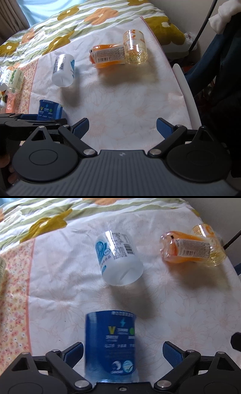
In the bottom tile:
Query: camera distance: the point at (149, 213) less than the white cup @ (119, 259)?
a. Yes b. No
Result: b. No
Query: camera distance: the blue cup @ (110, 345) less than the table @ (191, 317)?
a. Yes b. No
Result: a. Yes
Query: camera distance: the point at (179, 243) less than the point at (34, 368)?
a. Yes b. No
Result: b. No
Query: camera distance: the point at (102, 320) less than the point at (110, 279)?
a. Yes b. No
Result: a. Yes
